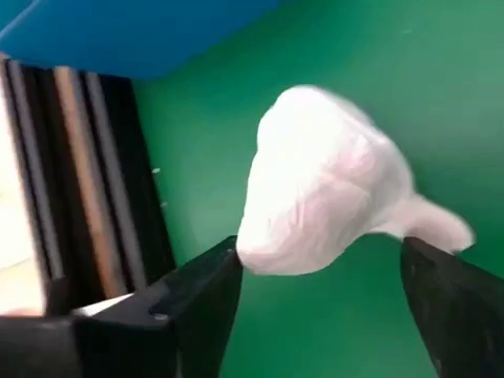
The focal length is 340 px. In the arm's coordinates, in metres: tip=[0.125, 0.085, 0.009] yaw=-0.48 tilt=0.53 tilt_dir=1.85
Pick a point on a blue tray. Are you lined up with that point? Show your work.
Blue tray: at (99, 21)
Where the gripper would land: (311, 252)
Gap right in the picture ≈ -0.065 m
Gap up in the picture ≈ 0.077 m
Picture right, in the arm's axes = (cos(yaw), sin(yaw)) = (cos(-0.48), sin(-0.48)) = (0.887, -0.462)
Picture up, in the arm's axes = (-sin(yaw), cos(yaw)) = (0.462, 0.887)
Move = gap right × picture right + gap up × picture up = -0.065 × (0.887, -0.462) + 0.077 × (0.462, 0.887) = (-0.022, 0.098) m
Goal = tip + move = (0.125, 0.085) + (-0.022, 0.098) = (0.103, 0.183) m
Distance to move = √((-0.022)² + 0.098²) = 0.100 m
Lined up (within 0.02 m)? 0.100 ≥ 0.02, so no
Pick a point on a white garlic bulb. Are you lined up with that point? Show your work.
White garlic bulb: at (324, 180)
Where the gripper would land: (311, 252)
Gap right in the picture ≈ 0.006 m
Gap up in the picture ≈ 0.022 m
Picture right, in the arm's axes = (cos(yaw), sin(yaw)) = (cos(-0.48), sin(-0.48)) = (0.887, -0.462)
Picture up, in the arm's axes = (-sin(yaw), cos(yaw)) = (0.462, 0.887)
Move = gap right × picture right + gap up × picture up = 0.006 × (0.887, -0.462) + 0.022 × (0.462, 0.887) = (0.015, 0.017) m
Goal = tip + move = (0.125, 0.085) + (0.015, 0.017) = (0.140, 0.102) m
Distance to move = √(0.015² + 0.017²) = 0.023 m
Lined up (within 0.02 m)? 0.023 ≥ 0.02, so no
